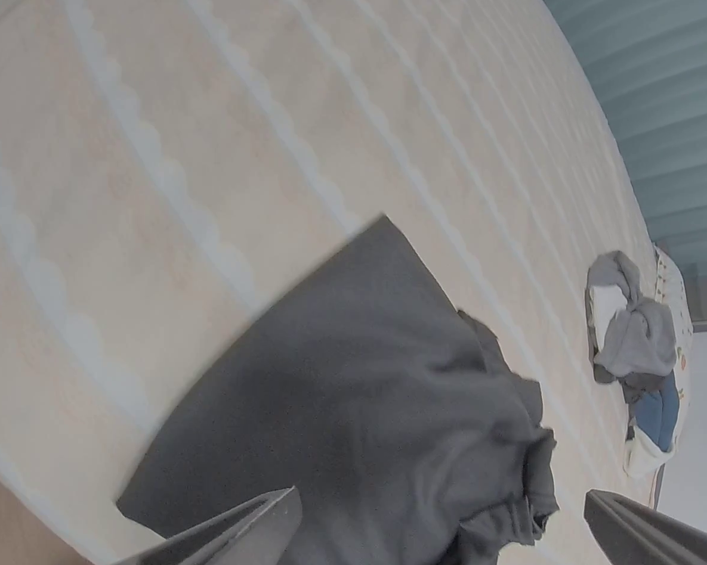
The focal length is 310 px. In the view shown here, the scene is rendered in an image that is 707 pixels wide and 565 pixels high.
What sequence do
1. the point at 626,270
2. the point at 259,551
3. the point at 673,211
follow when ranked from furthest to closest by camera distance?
the point at 673,211, the point at 626,270, the point at 259,551

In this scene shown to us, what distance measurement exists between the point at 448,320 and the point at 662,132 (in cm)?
153.0

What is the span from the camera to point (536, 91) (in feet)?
1.423

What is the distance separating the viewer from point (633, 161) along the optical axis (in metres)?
1.015

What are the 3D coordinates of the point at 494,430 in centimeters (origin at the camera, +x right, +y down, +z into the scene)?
(10.3, 11.1, 19.7)

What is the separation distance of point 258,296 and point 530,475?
25.8cm

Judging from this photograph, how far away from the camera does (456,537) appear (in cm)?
16.8

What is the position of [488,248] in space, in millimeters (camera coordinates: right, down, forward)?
(123, -35, 271)

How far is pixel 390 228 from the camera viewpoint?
20.9 cm

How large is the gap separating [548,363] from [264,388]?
11.86 inches

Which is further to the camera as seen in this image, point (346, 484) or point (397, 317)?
point (397, 317)

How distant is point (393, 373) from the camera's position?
0.174 metres

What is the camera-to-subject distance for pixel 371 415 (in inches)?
6.37

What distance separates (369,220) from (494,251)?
5.38 inches

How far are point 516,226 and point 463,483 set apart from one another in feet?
0.859

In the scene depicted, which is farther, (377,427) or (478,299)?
(478,299)

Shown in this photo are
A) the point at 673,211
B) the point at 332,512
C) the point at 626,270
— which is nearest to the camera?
the point at 332,512

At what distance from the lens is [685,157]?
2.698ft

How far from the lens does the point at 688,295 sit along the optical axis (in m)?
0.939

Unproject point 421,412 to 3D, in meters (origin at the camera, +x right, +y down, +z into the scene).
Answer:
(0.039, 0.079, 0.174)

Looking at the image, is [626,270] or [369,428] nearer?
[369,428]

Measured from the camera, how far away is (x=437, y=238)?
0.783 ft

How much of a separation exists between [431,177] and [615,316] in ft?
1.136
